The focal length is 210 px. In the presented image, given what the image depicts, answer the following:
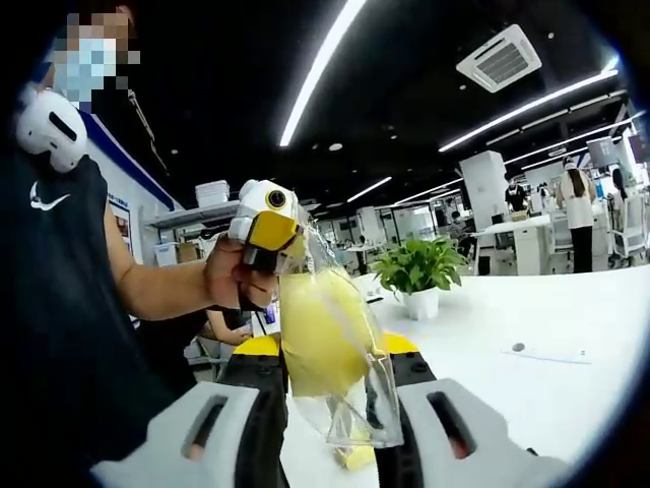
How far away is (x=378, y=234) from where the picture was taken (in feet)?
17.981

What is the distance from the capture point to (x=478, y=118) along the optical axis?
8.216 feet

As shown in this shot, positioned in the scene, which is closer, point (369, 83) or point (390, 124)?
point (369, 83)

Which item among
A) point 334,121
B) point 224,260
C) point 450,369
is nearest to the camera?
point 224,260

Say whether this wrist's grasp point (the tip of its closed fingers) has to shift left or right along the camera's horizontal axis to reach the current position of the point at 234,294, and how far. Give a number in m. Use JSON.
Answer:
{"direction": "left", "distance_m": 0.131}

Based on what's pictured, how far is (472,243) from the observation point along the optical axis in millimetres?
3720

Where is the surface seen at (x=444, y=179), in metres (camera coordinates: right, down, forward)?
(3.300, -1.691, 5.188)

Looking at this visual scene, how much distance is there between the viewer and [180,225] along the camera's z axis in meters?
2.316

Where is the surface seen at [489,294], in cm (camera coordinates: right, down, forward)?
(70.7, 23.7, 71.2)

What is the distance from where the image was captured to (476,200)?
4.587 metres

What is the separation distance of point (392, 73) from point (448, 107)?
1217 millimetres

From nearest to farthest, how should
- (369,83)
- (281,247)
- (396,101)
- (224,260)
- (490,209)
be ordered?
(281,247) → (224,260) → (369,83) → (396,101) → (490,209)

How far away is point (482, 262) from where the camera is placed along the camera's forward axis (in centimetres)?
288.2

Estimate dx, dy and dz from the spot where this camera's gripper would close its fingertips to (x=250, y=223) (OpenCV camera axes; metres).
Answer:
(-0.077, -0.070, 0.049)

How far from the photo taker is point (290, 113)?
7.216 ft

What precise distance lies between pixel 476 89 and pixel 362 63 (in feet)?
5.625

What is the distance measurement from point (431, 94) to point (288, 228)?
306.6 centimetres

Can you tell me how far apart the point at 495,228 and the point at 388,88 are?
2.634 meters

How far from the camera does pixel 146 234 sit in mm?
1894

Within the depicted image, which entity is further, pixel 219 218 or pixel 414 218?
pixel 414 218

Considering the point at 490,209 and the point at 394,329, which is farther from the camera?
the point at 490,209

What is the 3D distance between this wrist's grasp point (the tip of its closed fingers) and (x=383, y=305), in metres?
1.001

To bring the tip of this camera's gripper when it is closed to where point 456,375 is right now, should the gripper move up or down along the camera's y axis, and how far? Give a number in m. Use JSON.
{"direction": "down", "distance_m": 0.271}

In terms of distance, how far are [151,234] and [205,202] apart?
88.7cm

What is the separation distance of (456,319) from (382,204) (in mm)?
5311

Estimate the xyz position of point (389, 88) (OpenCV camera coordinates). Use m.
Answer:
(0.765, -1.834, 2.051)

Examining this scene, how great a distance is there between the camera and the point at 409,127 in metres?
2.962
